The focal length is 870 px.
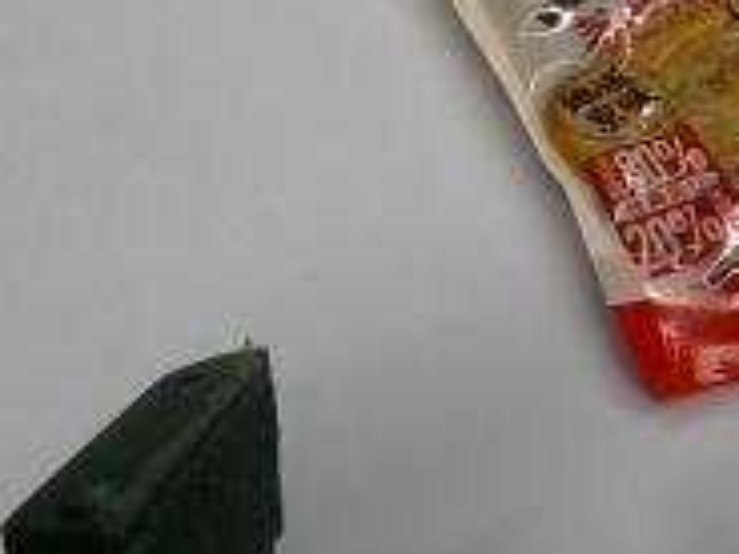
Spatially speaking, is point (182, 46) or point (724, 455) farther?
point (182, 46)

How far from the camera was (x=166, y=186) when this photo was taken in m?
0.182

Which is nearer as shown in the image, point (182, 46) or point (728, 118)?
point (728, 118)

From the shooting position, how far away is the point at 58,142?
191mm

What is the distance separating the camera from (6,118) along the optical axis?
0.196m

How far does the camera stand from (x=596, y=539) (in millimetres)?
131

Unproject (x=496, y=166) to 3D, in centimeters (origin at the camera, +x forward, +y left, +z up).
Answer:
(18.1, -2.7, 2.3)

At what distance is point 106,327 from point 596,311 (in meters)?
0.087

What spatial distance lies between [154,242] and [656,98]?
0.329ft

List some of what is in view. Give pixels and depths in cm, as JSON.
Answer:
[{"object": "spouted pouch", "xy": [716, 146], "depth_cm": 16.0}]

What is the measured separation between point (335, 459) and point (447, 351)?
0.028m

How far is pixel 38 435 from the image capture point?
149 millimetres

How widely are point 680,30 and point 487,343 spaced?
8.1cm

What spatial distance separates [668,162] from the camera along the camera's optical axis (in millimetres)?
161

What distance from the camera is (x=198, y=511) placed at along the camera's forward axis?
0.077 m

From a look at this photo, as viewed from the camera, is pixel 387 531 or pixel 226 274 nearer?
pixel 387 531

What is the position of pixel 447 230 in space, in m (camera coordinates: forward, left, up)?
(0.171, -0.016, 0.009)

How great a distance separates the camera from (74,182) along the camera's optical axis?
18.4 centimetres
